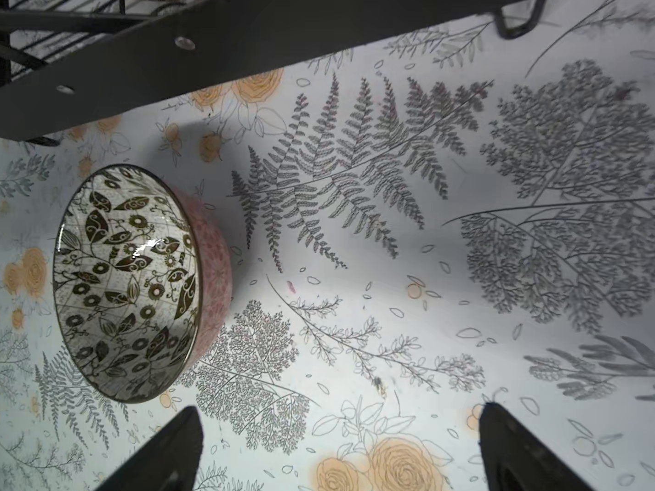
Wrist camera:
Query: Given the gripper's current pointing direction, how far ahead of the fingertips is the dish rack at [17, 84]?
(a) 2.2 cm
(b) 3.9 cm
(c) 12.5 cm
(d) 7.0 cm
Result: (c) 12.5 cm
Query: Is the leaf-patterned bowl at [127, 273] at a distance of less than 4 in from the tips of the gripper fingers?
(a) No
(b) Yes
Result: (a) No
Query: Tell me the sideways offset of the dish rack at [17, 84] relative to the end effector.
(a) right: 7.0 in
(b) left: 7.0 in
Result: (b) left: 7.0 in
